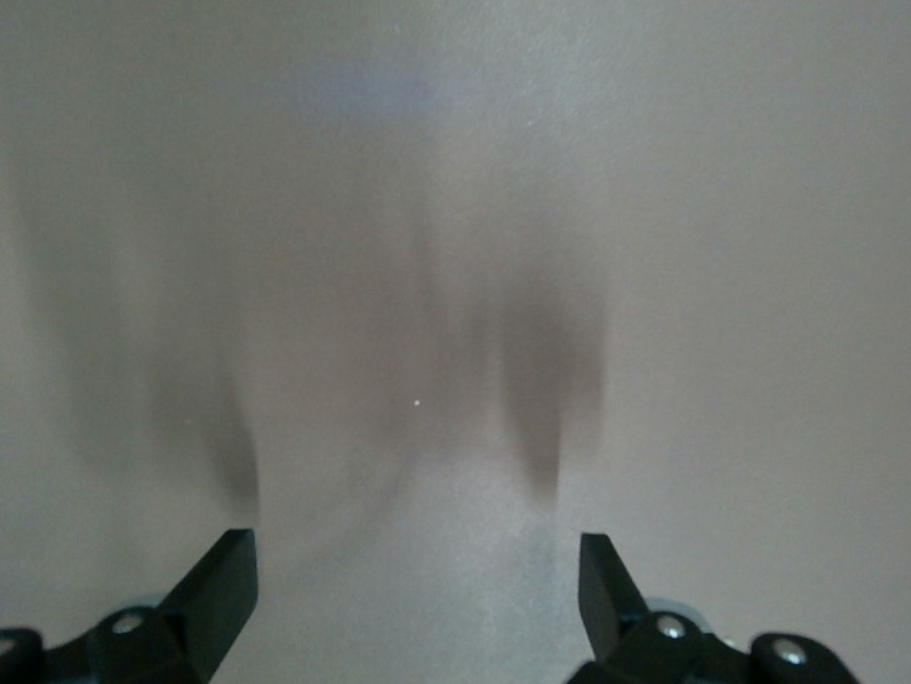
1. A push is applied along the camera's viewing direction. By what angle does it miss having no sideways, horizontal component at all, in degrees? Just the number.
10
